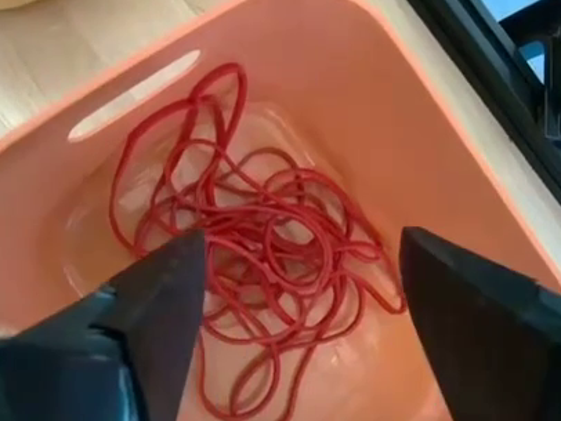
Query: Operator question: how far should I jog the arm left/right and up/down to center on the orange basket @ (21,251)?
(a) left 9 cm; up 2 cm
(b) right 9 cm; up 2 cm
(c) right 9 cm; down 2 cm
(d) left 9 cm; down 2 cm
Result: (d)
Query: Give the along-axis distance from the fingertip plane to the orange basket.
(a) 3 cm
(b) 11 cm
(c) 6 cm
Result: (a)
